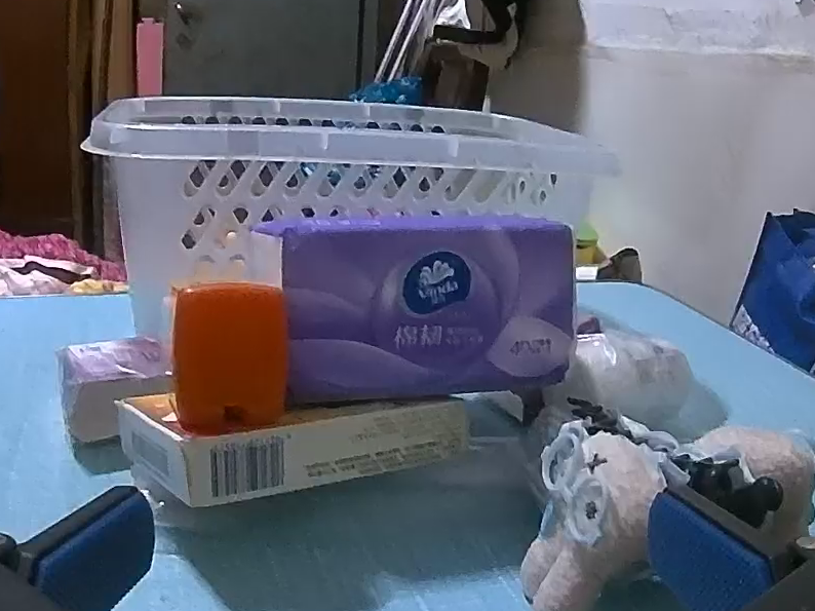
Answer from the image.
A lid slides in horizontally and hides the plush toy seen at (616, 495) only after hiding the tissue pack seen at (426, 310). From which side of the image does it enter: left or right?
Left.
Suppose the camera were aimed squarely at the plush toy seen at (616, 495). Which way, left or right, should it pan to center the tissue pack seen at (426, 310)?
Left.
